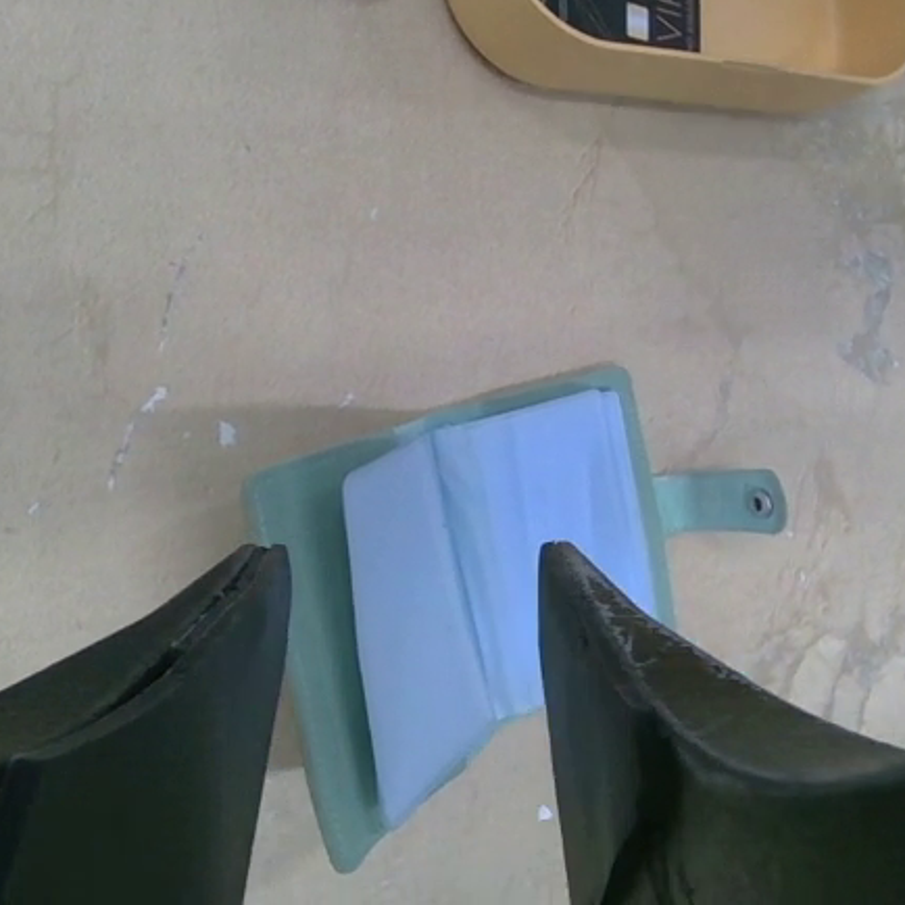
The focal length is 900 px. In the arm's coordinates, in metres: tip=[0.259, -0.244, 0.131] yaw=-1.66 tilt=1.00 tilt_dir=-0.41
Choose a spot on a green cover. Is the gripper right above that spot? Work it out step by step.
Green cover: at (705, 499)
Going straight down, the gripper lands at: (237, 535)
Error right in the image ~ 0.161 m
Error up in the image ~ 0.011 m
Image right, in the arm's axes = (cos(yaw), sin(yaw)) = (cos(-1.66), sin(-1.66)) = (-0.089, -0.996)
Image up, in the arm's axes = (-sin(yaw), cos(yaw)) = (0.996, -0.089)
Move = error right * image right + error up * image up = 0.161 * (-0.089, -0.996) + 0.011 * (0.996, -0.089) = (-0.003, -0.161) m
Target = tip + move = (0.259, -0.244) + (-0.003, -0.161) = (0.256, -0.405) m
Length of the move = sqrt((-0.003)**2 + (-0.161)**2) = 0.161 m
Lined up (within 0.02 m)? 0.161 >= 0.02, so no
